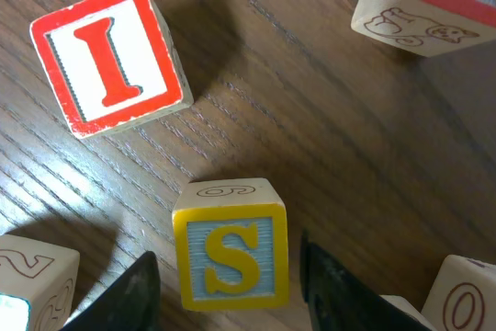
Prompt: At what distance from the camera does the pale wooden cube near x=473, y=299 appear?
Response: 9.7 cm or so.

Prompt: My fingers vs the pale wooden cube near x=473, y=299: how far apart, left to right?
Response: 8.3 cm right, approximately.

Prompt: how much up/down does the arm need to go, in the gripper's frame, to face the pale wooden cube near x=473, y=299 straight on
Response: 0.9 cm down.

